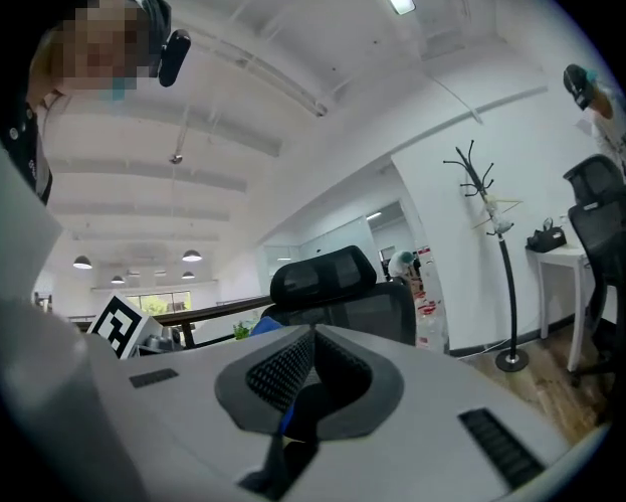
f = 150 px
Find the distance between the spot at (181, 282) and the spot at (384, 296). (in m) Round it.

7.2

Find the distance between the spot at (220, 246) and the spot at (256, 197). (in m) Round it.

3.1

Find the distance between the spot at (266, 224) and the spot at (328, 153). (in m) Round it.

1.8

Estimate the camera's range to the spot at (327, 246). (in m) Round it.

4.4

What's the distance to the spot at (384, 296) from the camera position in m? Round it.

0.4

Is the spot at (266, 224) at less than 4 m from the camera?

yes

